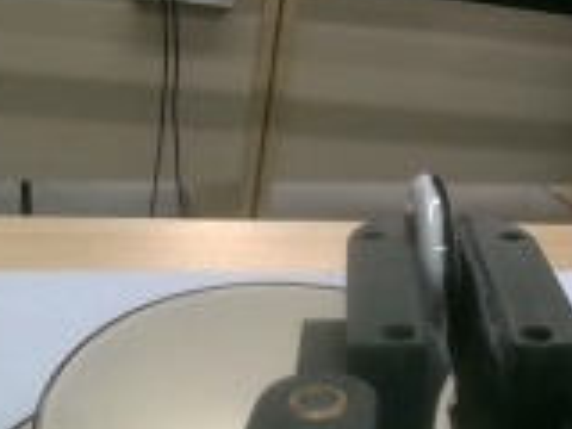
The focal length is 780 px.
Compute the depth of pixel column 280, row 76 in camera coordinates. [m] It's about 1.424 m away.
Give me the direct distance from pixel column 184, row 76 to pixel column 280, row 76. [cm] Around 17.7 cm.
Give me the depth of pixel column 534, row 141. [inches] It's 65.6 in away.
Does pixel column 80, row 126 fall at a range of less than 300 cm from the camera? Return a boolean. true
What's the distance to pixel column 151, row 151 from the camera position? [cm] 140.0 cm or so.
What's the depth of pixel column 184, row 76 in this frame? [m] Approximately 1.361 m.
